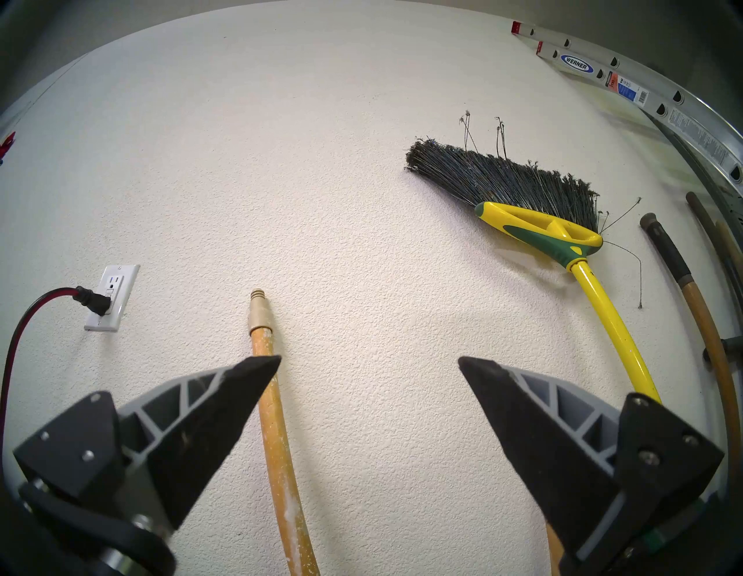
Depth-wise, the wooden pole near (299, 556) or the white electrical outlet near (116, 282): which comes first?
The wooden pole
